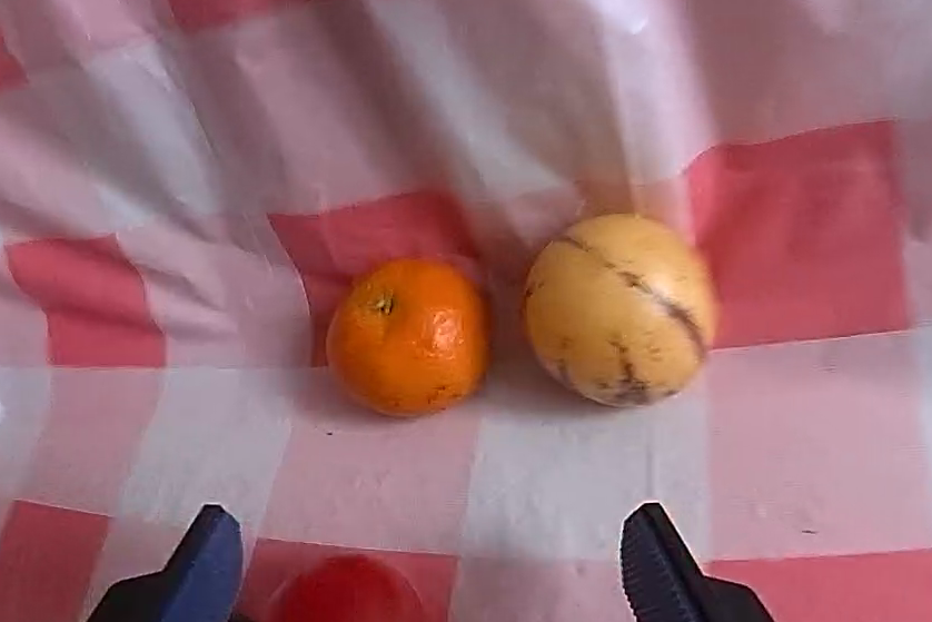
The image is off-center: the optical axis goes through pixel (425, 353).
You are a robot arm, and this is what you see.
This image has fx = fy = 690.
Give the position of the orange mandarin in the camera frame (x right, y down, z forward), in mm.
[-6, -2, 165]
